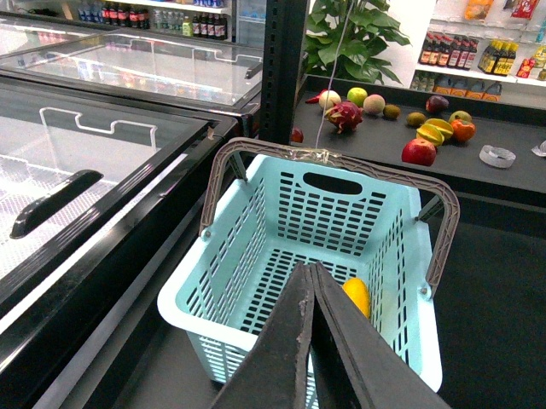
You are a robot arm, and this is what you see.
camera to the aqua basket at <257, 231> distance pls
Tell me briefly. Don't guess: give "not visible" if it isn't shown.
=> That's 62.9 cm.
